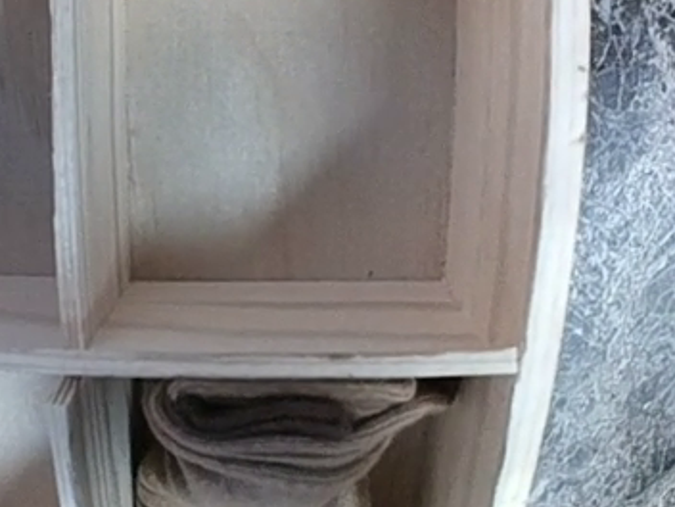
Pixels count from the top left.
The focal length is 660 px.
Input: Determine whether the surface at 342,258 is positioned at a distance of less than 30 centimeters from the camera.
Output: Yes
